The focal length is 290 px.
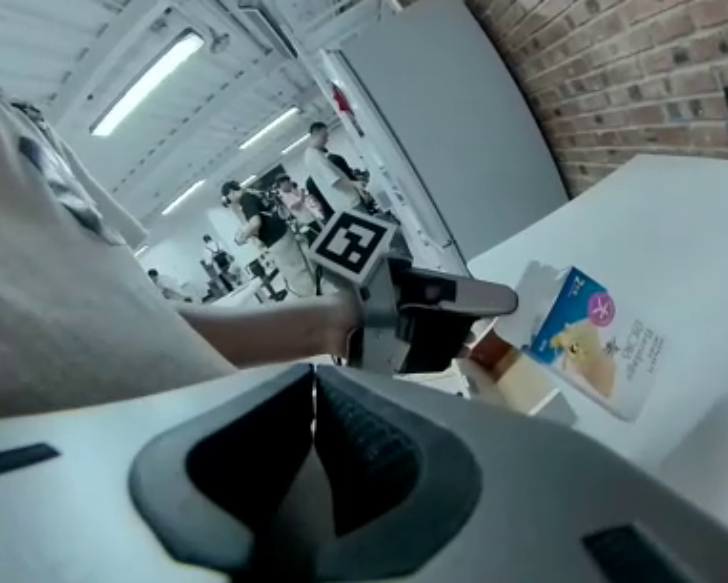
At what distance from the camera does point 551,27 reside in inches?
21.87

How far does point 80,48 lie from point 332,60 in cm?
199.9

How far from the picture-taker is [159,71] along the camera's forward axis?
1340mm

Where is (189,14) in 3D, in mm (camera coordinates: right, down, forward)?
(-1155, -1847, 1161)

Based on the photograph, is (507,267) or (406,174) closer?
(507,267)

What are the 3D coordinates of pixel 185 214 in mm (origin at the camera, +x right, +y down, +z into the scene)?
(-2537, -1027, 3531)

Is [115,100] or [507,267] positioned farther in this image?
[115,100]

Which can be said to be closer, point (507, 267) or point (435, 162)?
point (507, 267)

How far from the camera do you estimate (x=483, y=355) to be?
80.5cm

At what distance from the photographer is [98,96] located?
1.441m

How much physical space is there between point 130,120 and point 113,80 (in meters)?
0.774

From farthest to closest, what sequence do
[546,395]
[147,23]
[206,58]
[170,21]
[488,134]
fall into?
[206,58] > [170,21] > [147,23] > [488,134] > [546,395]

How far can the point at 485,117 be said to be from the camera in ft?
2.872

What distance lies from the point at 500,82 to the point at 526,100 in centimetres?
18.8

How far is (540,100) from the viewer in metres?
0.854

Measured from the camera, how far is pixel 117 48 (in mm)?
1034

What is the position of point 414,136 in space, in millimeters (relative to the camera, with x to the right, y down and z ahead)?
(188, -526, 903)

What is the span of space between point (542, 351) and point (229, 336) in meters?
0.285

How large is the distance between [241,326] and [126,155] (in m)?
4.010

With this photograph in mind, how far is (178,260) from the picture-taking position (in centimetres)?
361.7

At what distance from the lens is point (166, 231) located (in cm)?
356.1

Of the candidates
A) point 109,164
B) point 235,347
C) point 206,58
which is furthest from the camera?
point 109,164

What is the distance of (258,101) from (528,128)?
3.628 meters
